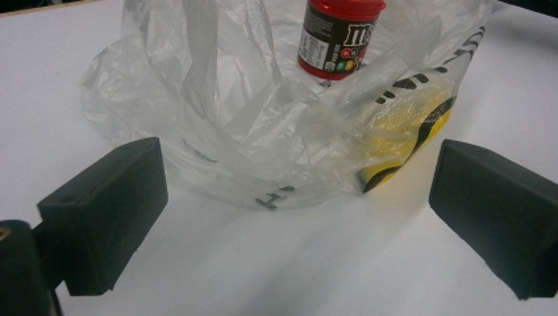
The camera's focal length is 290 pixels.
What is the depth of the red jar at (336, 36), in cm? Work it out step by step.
Physical size ≈ 6.2 cm
Opposite edges: (301, 30), (369, 42)
Size in pixels = √((369 - 301)² + (42 - 30)²) = 69 px
Distance = focal length · physical size / size in pixels = 290 · 6.2 / 69 = 26.1 cm
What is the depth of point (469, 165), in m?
0.071
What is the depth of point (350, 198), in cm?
19.0
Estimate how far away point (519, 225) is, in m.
0.061
